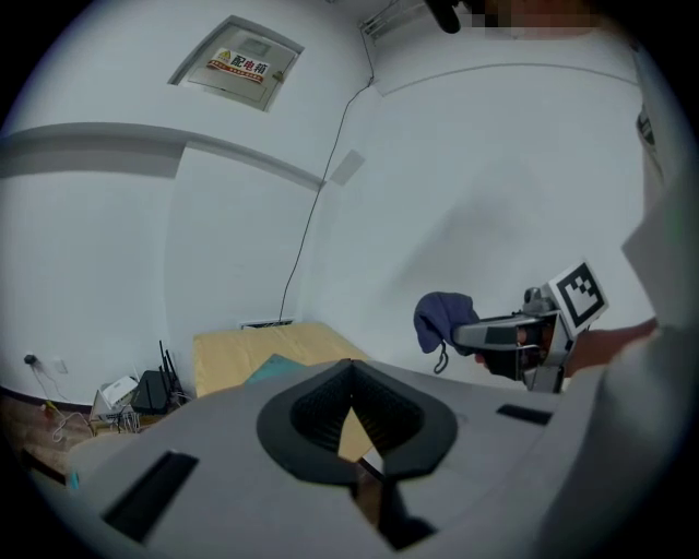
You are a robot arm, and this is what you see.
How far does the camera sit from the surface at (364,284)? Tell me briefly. The camera is 73.1cm from the surface at (364,284).
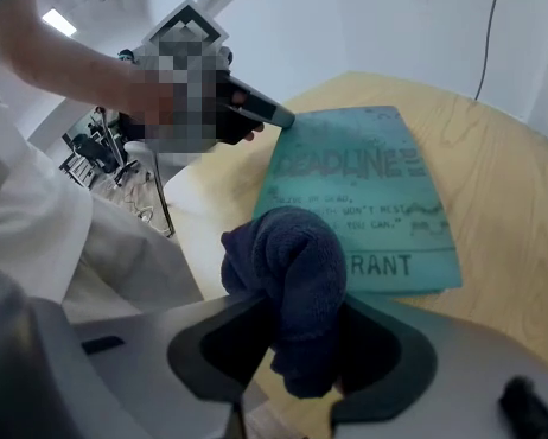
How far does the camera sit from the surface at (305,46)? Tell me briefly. The camera is 64.6cm from the surface at (305,46).
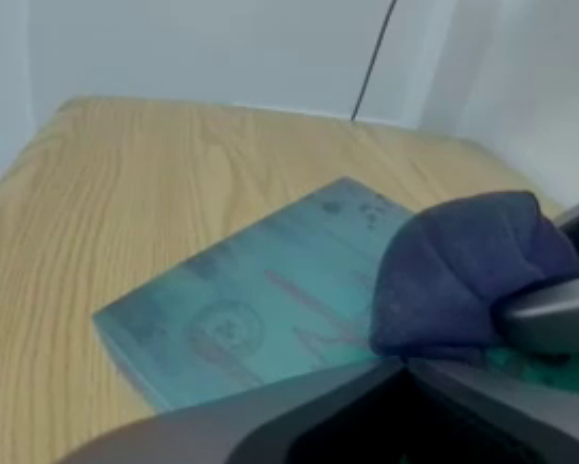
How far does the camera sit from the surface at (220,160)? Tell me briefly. The camera is 28.0cm from the surface at (220,160).
